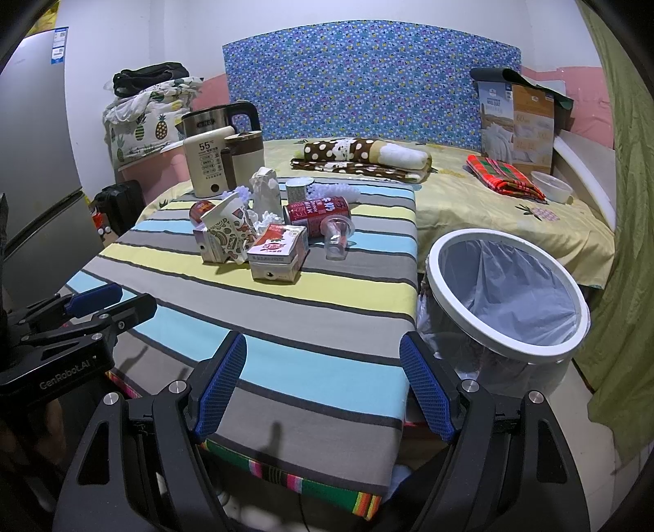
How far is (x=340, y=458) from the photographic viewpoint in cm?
12.9

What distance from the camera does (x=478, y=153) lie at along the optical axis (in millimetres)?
1194

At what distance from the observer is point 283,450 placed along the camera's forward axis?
0.442 ft

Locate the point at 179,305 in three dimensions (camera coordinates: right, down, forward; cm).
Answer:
(-15.9, 3.9, 25.2)

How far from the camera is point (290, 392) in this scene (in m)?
0.172

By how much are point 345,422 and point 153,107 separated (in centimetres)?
141.6

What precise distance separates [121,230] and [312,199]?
1191mm

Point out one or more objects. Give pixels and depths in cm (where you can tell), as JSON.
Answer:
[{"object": "clear plastic cup", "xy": [337, 237]}, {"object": "plastic liner", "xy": [507, 294], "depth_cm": 34.0}, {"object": "bed", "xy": [511, 200], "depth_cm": 64.2}, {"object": "fridge", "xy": [33, 163]}, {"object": "red-white carton", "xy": [278, 251], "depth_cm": 26.3}]

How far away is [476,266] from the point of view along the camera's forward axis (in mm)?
355

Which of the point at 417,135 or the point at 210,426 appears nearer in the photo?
the point at 210,426

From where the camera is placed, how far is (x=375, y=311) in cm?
23.3

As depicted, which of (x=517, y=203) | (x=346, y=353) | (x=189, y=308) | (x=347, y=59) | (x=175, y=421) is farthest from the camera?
(x=347, y=59)

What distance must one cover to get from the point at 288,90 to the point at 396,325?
1.627 metres

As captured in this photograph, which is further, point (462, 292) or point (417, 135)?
point (417, 135)

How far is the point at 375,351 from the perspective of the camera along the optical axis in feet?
0.647

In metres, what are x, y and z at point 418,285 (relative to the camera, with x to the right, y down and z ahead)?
(0.114, 0.016, 0.274)

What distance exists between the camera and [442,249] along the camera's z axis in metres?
0.306

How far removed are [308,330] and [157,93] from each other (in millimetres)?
1357
